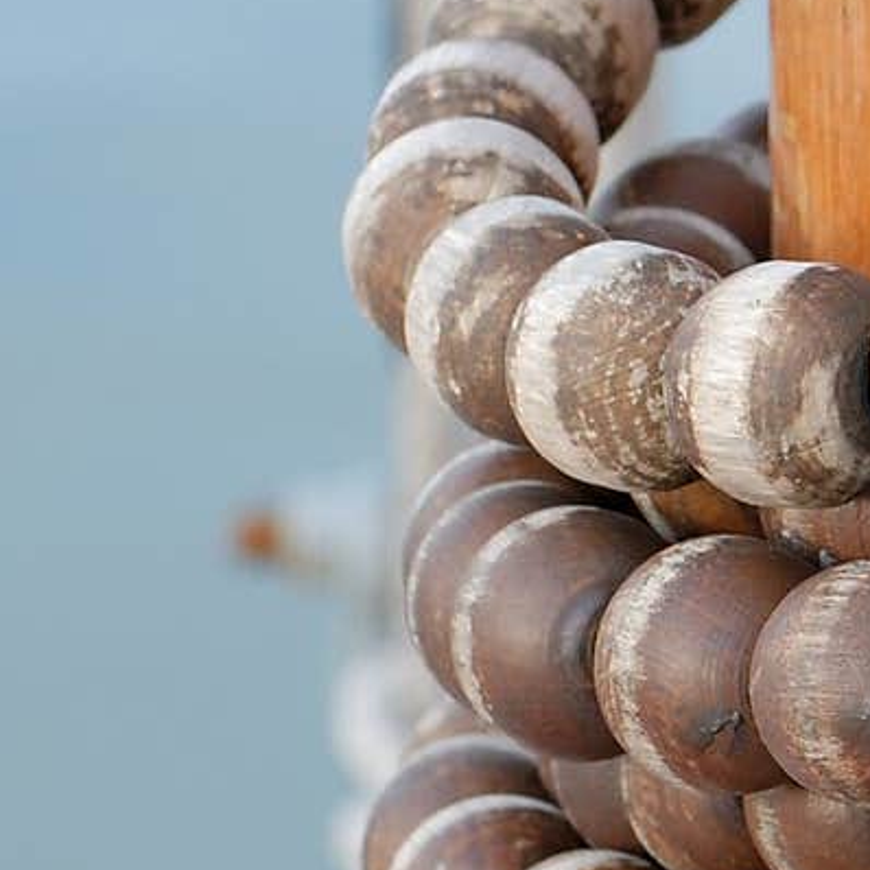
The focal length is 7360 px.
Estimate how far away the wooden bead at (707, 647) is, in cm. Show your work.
Endpoints: (712, 536), (712, 794)
Actual size ~ 5.0 cm
Size in the image = 794 - 536 = 258 px
Depth = focal length * actual size / size in the image = 7360 * 5.0 / 258 = 142.6 cm
